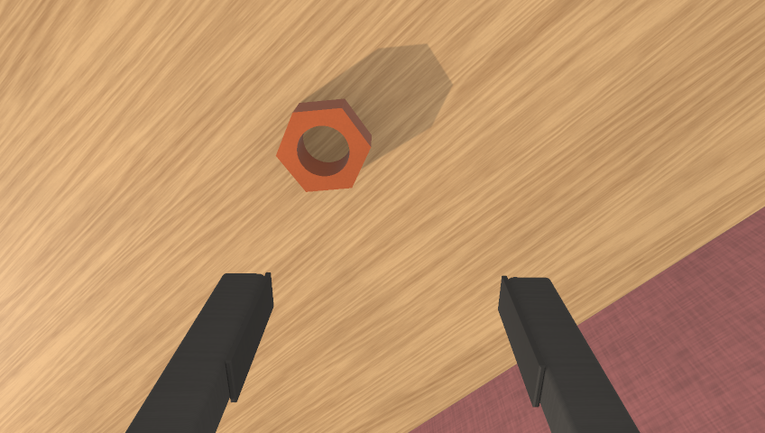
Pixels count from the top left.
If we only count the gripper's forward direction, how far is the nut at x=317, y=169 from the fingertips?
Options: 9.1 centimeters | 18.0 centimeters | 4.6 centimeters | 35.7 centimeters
9.1 centimeters

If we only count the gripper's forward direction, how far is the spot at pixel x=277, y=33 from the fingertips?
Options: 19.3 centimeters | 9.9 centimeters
9.9 centimeters

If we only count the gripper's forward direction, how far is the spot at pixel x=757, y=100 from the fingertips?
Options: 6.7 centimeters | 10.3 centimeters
10.3 centimeters

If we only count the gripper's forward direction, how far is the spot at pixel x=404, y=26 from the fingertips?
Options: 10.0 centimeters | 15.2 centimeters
10.0 centimeters

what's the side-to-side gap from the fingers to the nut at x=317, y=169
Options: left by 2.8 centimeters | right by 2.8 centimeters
left by 2.8 centimeters

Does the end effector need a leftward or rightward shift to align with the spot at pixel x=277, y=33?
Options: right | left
left

